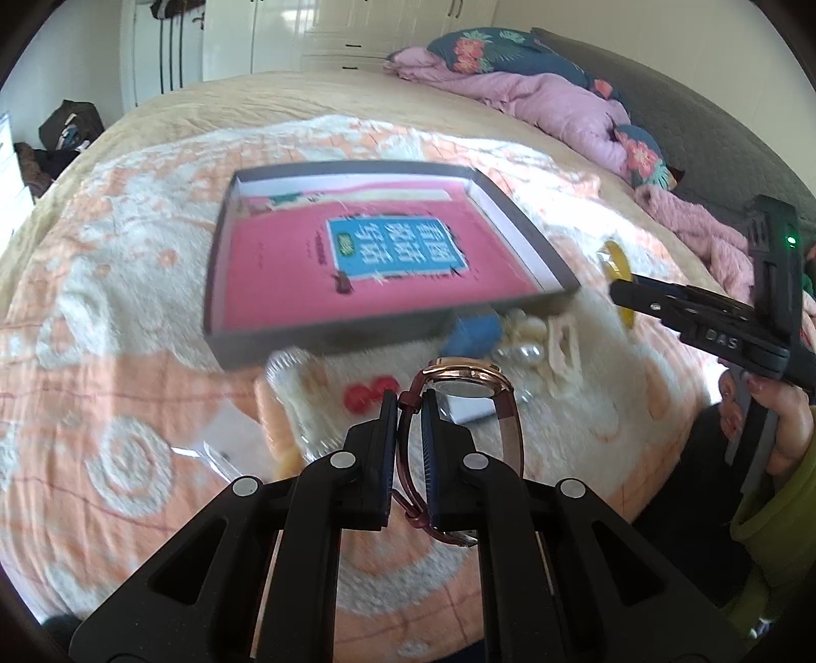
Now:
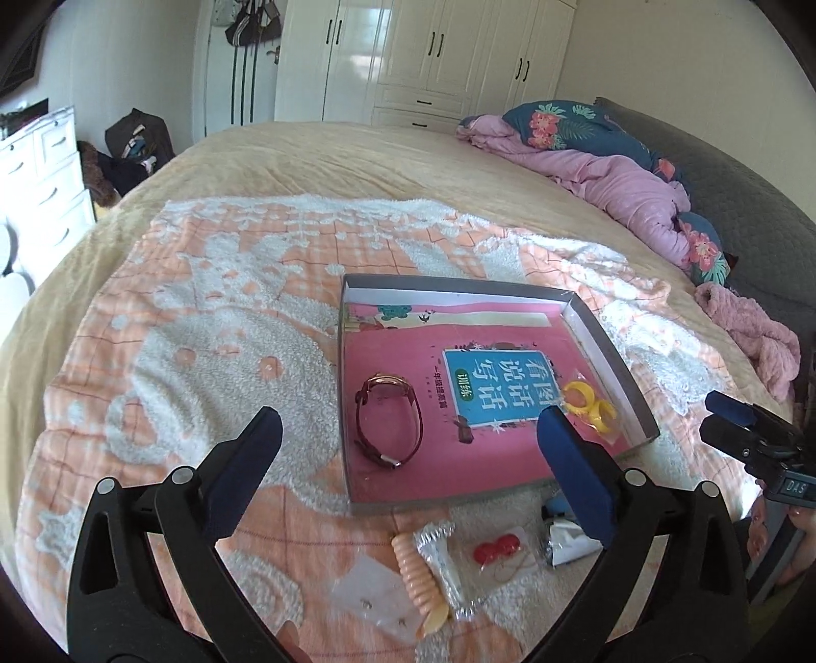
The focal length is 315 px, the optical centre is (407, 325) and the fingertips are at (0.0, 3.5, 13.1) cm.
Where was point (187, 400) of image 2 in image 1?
[97, 298]
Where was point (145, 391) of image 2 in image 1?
[67, 305]
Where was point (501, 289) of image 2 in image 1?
[392, 167]
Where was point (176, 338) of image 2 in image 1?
[96, 259]
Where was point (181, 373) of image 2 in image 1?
[96, 282]
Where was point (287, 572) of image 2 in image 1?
[160, 432]
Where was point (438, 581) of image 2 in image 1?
[286, 416]
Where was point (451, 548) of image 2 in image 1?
[310, 386]
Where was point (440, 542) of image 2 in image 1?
[289, 372]
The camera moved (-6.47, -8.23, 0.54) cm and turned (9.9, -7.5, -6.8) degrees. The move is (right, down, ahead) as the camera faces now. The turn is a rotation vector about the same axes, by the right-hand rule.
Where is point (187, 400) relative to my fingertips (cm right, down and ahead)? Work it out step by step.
In image 1: (97, 298)
Lens distortion: too large to triangulate
Depth ≈ 20.8 cm
Right of the camera ≈ -18.2 cm
Down from the camera ≈ 6.1 cm
From the fingertips = (right, down, depth) − fingertips = (-18.2, 6.1, 20.8) − (0.0, 3.5, 13.1) = (-18.2, 2.6, 7.7) cm
Would closing now pinch that exact spot? no
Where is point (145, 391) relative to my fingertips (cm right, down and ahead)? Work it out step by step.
In image 1: (67, 305)
Lens distortion: too large to triangulate
Depth ≈ 20.2 cm
Right of the camera ≈ -23.3 cm
Down from the camera ≈ 5.8 cm
From the fingertips = (right, down, depth) − fingertips = (-23.3, 5.8, 20.2) − (0.0, 3.5, 13.1) = (-23.3, 2.3, 7.1) cm
Would closing now pinch that exact spot? no
